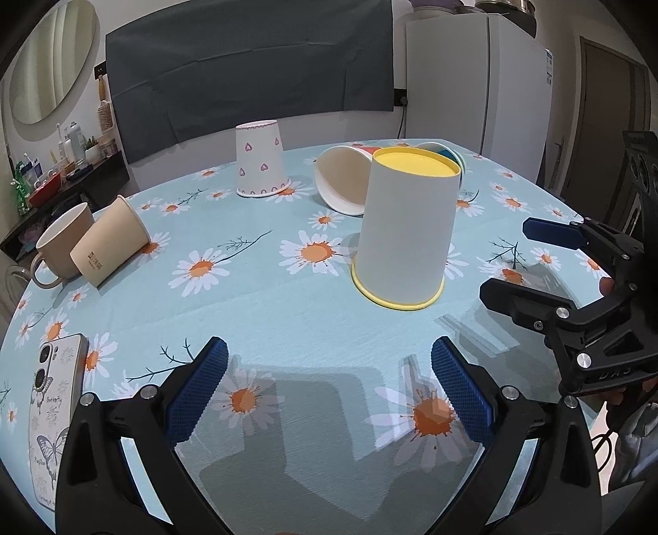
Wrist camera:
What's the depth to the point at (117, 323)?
about 6.1 in
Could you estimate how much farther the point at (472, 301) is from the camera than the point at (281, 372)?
about 1.2 in
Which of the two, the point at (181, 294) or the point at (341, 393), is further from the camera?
the point at (181, 294)
